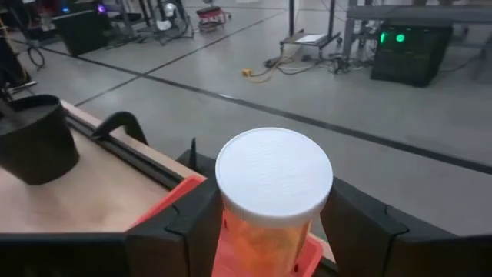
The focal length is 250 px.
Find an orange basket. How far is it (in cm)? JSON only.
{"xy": [226, 265], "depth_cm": 23.8}
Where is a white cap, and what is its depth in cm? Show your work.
Location: (274, 172)
Edges: (216, 177), (332, 177)
Size in pixels = 332 − 216 = 116 px
Real size ≈ 4.1 cm
Depth = focal length × real size / size in pixels = 250 × 4.1 / 116 = 8.8 cm
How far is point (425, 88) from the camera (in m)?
2.076
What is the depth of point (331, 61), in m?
2.681
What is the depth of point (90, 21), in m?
3.763
